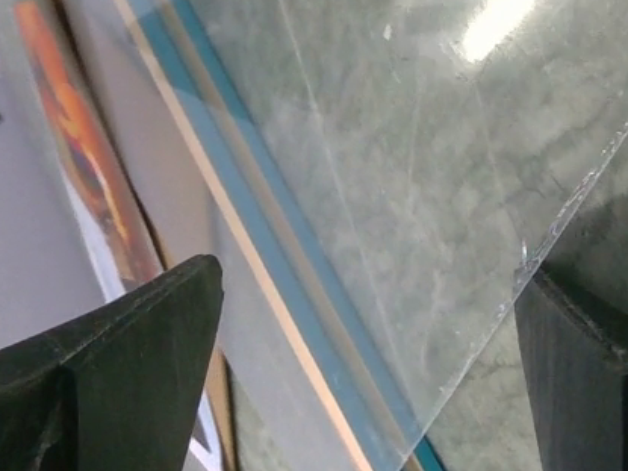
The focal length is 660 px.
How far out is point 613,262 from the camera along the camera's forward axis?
0.414 ft

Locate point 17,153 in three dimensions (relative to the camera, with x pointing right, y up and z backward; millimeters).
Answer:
(-372, 106, -875)

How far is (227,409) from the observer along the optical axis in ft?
1.501

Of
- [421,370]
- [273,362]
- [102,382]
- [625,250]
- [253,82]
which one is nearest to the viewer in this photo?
[102,382]

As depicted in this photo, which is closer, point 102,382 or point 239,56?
point 102,382

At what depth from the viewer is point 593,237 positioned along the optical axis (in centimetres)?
12.8

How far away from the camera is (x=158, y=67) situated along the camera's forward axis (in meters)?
0.319

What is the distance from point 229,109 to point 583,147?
0.565 feet

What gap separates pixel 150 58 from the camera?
1.059 feet

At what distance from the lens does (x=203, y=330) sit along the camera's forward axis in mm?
141

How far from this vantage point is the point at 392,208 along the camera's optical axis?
190mm

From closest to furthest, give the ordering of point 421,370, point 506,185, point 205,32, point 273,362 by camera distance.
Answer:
point 506,185
point 421,370
point 205,32
point 273,362

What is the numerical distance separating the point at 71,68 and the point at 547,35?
1.382 feet

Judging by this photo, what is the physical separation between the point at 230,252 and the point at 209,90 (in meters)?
0.090

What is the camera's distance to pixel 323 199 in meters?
0.227

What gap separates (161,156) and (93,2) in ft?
0.305

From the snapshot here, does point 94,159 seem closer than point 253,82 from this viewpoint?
No

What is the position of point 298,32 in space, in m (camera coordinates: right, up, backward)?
(-0.004, 0.062, -0.198)

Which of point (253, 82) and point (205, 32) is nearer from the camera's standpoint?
point (253, 82)

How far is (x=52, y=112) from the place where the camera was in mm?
624

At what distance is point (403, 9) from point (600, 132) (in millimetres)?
59

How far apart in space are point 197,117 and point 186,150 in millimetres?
36

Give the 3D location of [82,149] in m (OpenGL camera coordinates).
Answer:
(-0.187, 0.072, -0.558)
